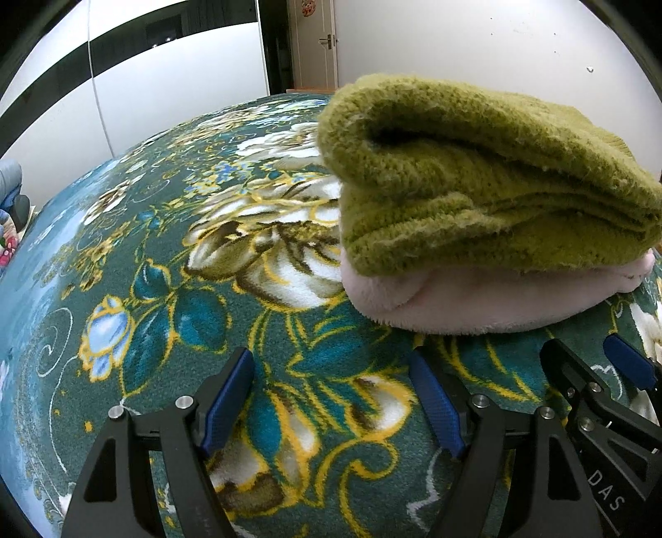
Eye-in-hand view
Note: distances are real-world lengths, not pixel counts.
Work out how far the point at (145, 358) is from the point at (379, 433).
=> Approximately 14.1 centimetres.
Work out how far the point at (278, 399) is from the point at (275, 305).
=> Approximately 5.6 centimetres.
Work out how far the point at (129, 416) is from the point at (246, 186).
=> Approximately 25.0 centimetres.
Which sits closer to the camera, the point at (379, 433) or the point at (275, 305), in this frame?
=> The point at (379, 433) is nearer.
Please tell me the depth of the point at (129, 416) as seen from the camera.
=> 6.2 centimetres.
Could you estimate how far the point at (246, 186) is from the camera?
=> Its depth is about 25.7 centimetres.
